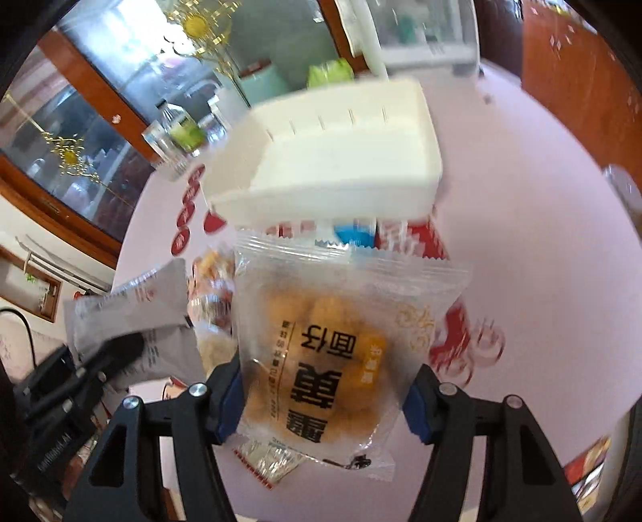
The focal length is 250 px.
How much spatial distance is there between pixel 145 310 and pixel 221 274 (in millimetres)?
210

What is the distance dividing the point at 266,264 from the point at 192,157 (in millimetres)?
675

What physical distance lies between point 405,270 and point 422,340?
0.03 meters

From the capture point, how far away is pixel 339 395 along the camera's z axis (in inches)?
3.17

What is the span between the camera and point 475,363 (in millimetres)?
205

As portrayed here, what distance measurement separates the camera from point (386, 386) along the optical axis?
0.08 m

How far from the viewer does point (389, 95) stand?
31.8cm

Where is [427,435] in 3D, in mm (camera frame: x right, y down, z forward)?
(34, 51, 61)

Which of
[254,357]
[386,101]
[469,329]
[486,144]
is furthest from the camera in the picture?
[386,101]

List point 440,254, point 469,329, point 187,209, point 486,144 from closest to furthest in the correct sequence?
1. point 469,329
2. point 440,254
3. point 486,144
4. point 187,209

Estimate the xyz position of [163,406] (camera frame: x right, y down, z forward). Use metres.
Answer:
(-0.056, 0.046, 0.064)

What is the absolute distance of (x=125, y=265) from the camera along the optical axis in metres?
0.49

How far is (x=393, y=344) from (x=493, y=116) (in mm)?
509

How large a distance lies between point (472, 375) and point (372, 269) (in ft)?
0.67

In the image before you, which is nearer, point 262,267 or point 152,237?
point 262,267

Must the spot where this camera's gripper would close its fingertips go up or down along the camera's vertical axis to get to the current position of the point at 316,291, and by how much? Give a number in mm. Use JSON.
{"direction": "up", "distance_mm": 31}

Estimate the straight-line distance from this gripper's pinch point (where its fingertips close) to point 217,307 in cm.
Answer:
21.5

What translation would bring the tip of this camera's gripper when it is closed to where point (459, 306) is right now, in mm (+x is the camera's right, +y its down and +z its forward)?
(146, -5, 103)

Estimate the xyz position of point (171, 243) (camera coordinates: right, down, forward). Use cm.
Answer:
(-31.1, -6.7, 43.5)

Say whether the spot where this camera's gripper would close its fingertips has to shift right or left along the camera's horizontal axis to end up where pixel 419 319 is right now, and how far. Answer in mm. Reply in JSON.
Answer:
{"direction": "right", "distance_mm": 34}

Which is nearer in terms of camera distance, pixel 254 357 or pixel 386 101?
pixel 254 357

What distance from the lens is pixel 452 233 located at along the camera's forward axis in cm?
26.4

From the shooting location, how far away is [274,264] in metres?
0.09

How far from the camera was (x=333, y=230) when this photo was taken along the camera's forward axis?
11.63 inches

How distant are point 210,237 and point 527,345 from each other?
488 millimetres

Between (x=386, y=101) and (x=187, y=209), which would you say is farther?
(x=187, y=209)

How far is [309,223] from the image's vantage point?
329mm
